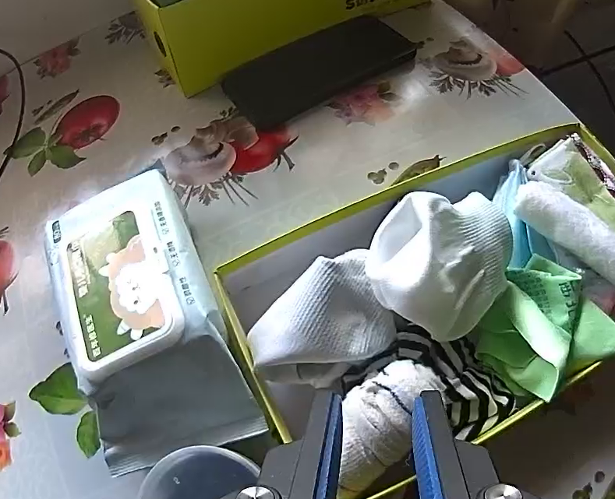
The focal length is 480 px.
further back: the point at (457, 99) or the point at (399, 374) - The point at (457, 99).
estimated depth of the point at (31, 37) - 43.7 cm.
measured depth of the point at (321, 14) - 40.5 cm.
the point at (103, 402) distance from lens - 22.5 cm.
